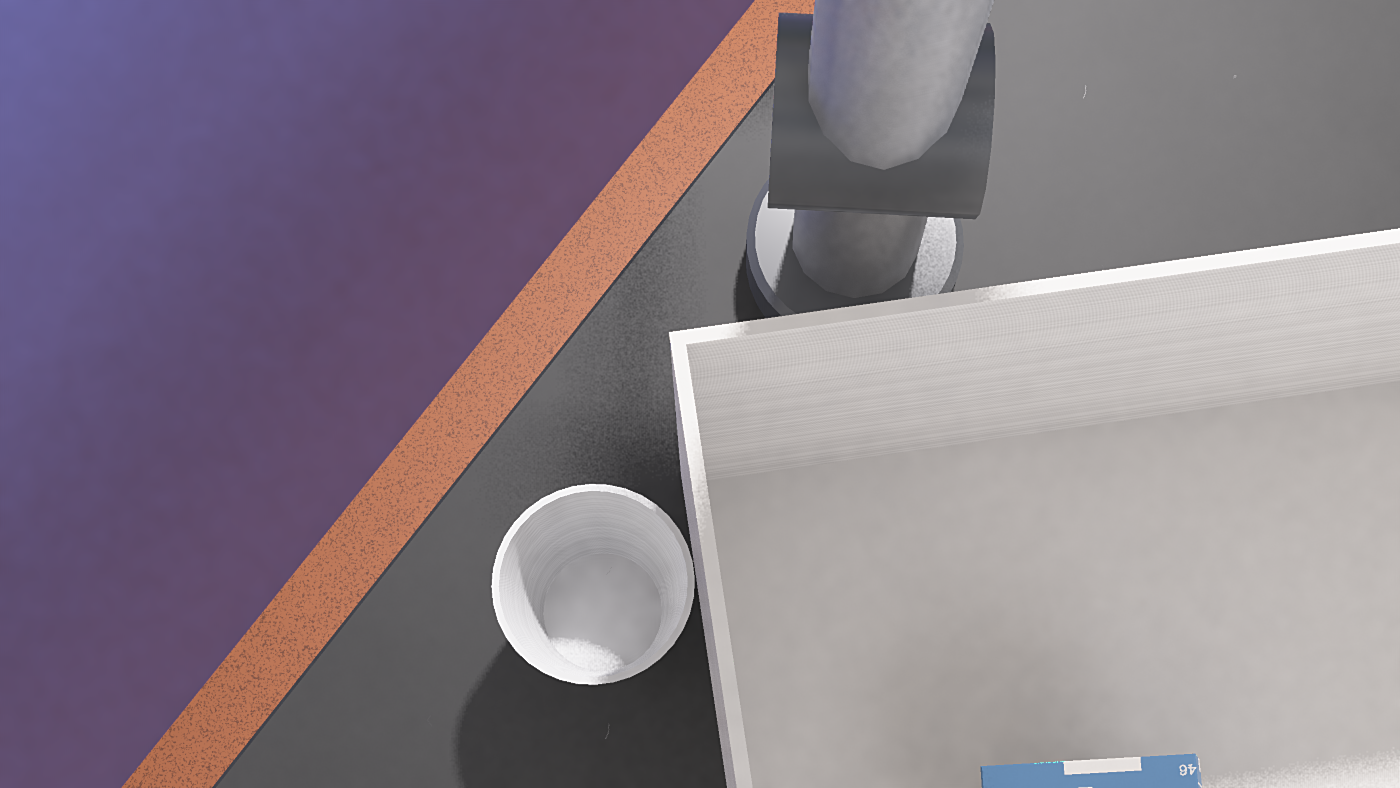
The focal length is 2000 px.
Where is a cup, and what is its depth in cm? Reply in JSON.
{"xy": [593, 584], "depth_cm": 92.2}
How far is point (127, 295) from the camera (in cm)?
107.0
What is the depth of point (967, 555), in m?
0.925
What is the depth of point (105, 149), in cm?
95.7
